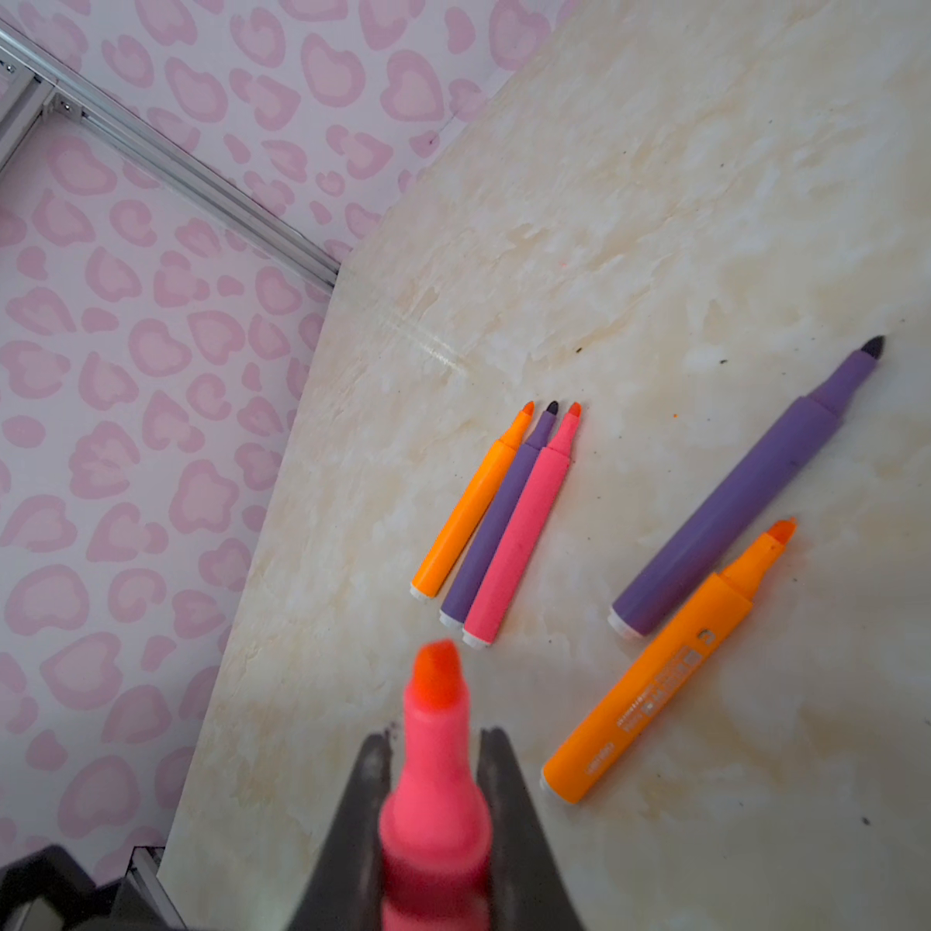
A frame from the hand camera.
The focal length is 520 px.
<question>Suppose the orange pen near x=721, y=603 and the pink pen near x=513, y=554 switched positions. On which side of the orange pen near x=721, y=603 would the pink pen near x=513, y=554 then be, right or left?</question>
<answer>Right.</answer>
<question>Compared with the pink pen near x=513, y=554, does the orange pen near x=721, y=603 need the focus ring turned more toward infinity?</question>
<answer>No.</answer>
<question>To move the pink pen near x=513, y=554 onto the spot of the orange pen near x=721, y=603 by the shortest path, which way does it go in the image, right or left?</question>
<answer>Right.</answer>
